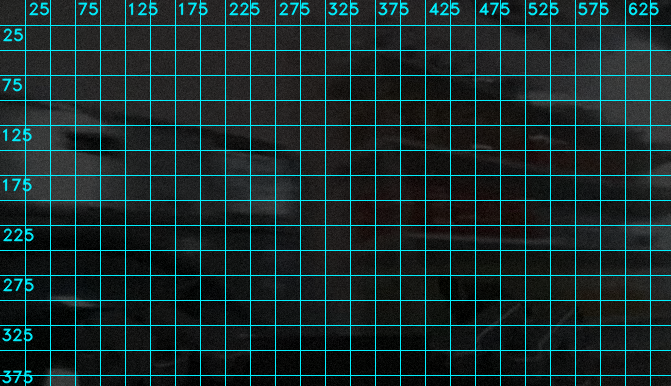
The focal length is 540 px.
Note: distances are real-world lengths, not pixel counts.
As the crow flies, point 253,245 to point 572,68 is three hundred eighty-nine centimetres.
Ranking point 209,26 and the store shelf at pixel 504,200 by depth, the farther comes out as the store shelf at pixel 504,200.
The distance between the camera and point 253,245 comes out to seventy centimetres.
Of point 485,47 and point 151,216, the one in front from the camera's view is point 151,216.
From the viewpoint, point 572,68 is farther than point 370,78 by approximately two hundred five centimetres.
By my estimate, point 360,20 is two hundred fifty-three centimetres from the camera.
